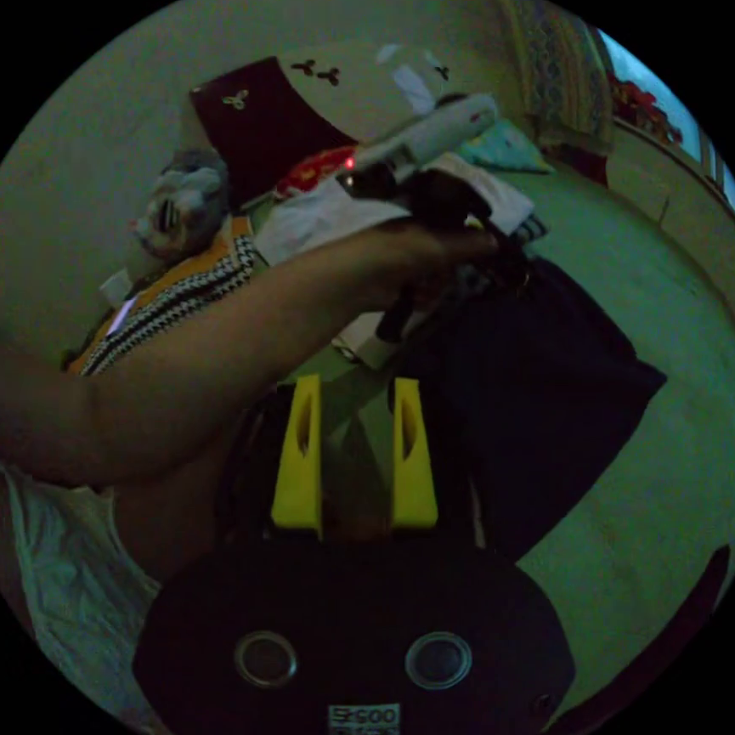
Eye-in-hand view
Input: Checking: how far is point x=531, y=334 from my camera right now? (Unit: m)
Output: about 0.251 m
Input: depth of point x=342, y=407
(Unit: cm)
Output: about 30.0 cm
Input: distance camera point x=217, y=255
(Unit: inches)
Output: about 24.5 in
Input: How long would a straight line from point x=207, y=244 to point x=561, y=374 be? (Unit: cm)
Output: about 99.4 cm
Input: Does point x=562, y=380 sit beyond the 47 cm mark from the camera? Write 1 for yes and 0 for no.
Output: 0
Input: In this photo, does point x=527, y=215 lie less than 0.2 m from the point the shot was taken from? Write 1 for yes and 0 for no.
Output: 0
